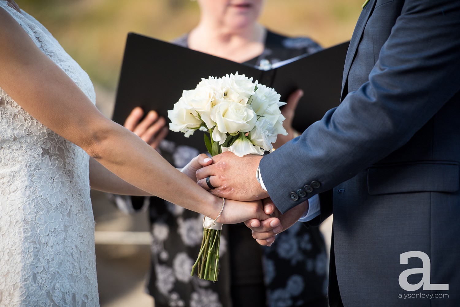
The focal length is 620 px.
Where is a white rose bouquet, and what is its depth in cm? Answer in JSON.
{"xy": [228, 129], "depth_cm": 91.8}
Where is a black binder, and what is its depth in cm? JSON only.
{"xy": [188, 67], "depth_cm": 114.5}
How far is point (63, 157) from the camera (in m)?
0.914
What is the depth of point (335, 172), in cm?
87.4
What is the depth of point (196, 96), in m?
0.936
